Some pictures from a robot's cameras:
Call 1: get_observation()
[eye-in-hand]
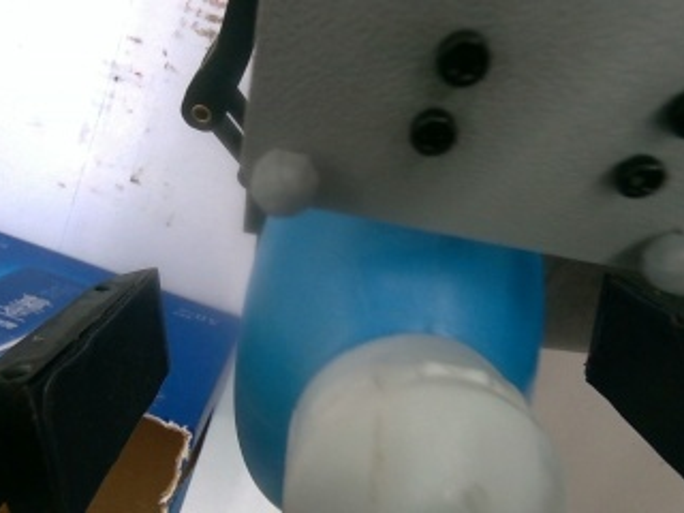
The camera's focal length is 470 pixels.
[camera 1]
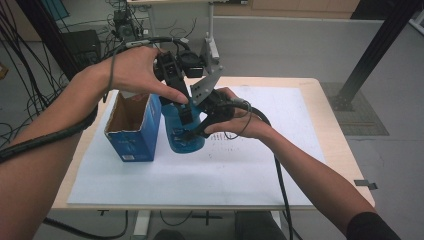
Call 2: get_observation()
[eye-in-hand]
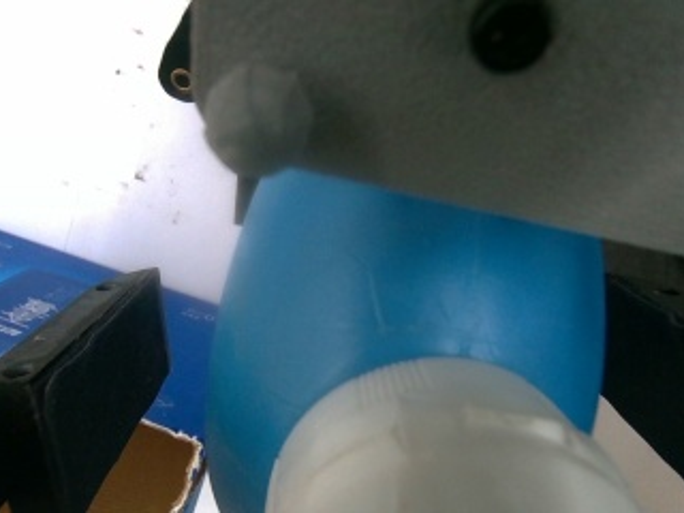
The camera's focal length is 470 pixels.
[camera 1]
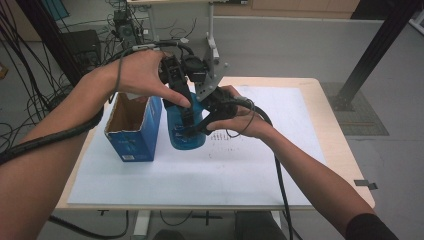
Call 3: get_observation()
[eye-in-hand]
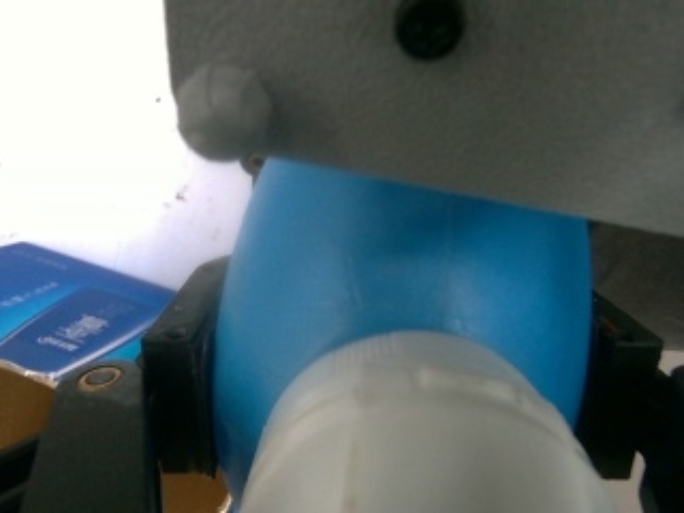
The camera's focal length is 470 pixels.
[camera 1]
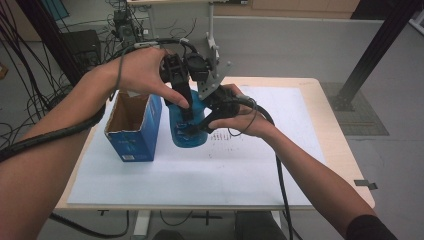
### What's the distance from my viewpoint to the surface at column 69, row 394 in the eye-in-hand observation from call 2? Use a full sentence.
The depth of the surface at column 69, row 394 in the eye-in-hand observation from call 2 is 6.4 centimetres.

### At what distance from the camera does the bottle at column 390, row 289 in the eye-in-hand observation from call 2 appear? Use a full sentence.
The camera sees the bottle at column 390, row 289 in the eye-in-hand observation from call 2 at a depth of 6.4 centimetres.

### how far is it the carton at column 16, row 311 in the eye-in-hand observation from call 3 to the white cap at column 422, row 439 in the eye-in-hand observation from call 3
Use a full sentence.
The real-world distance between the carton at column 16, row 311 in the eye-in-hand observation from call 3 and the white cap at column 422, row 439 in the eye-in-hand observation from call 3 is approximately 31.3 centimetres.

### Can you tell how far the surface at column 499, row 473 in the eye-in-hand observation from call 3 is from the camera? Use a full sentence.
In camera coordinates, the surface at column 499, row 473 in the eye-in-hand observation from call 3 has a depth of 4.7 centimetres.

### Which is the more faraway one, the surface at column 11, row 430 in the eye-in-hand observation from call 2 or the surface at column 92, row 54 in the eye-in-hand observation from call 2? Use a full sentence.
Measured from the camera, the farther of the surface at column 11, row 430 in the eye-in-hand observation from call 2 and the surface at column 92, row 54 in the eye-in-hand observation from call 2 is the surface at column 92, row 54 in the eye-in-hand observation from call 2.

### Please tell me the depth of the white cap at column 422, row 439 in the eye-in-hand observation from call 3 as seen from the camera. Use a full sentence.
Measured from the camera, the white cap at column 422, row 439 in the eye-in-hand observation from call 3 is 4.9 centimetres away.

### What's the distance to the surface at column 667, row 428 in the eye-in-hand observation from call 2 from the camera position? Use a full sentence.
The surface at column 667, row 428 in the eye-in-hand observation from call 2 has a depth from the camera of 7.9 centimetres.

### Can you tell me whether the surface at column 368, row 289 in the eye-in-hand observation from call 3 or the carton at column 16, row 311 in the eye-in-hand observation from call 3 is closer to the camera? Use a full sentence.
Between the surface at column 368, row 289 in the eye-in-hand observation from call 3 and the carton at column 16, row 311 in the eye-in-hand observation from call 3, the one more in the foreground is the surface at column 368, row 289 in the eye-in-hand observation from call 3.

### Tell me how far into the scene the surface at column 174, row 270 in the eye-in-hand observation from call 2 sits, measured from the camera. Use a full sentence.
The distance from the camera to the surface at column 174, row 270 in the eye-in-hand observation from call 2 is 36.9 centimetres.

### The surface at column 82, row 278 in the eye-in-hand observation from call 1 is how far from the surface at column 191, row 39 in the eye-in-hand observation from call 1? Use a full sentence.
Measured point to point, the surface at column 191, row 39 in the eye-in-hand observation from call 1 and the surface at column 82, row 278 in the eye-in-hand observation from call 1 are 19.5 centimetres apart.

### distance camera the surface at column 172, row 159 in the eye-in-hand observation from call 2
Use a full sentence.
The picture puts the surface at column 172, row 159 in the eye-in-hand observation from call 2 at a depth of 34.7 centimetres.

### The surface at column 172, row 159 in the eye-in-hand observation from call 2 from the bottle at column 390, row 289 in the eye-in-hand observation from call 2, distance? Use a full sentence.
The bottle at column 390, row 289 in the eye-in-hand observation from call 2 lies at a distance from the surface at column 172, row 159 in the eye-in-hand observation from call 2 of about 32.3 centimetres.

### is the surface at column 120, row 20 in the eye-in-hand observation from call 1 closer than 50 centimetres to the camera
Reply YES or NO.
YES

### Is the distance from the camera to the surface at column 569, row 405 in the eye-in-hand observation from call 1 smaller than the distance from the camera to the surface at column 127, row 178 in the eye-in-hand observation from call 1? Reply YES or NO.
NO

